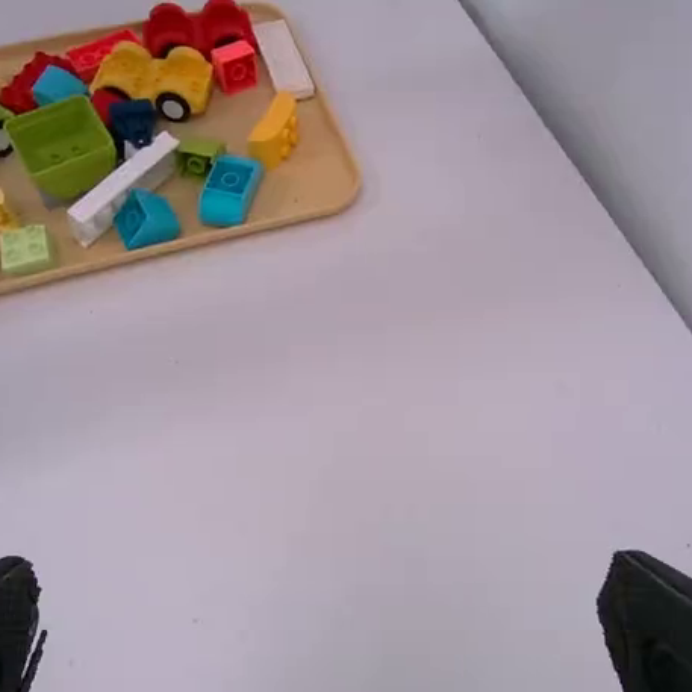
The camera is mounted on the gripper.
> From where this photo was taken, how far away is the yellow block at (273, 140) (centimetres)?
45.1 cm.
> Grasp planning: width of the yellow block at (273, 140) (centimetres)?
3.3 cm.
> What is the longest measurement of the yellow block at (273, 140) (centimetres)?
5.2 cm.
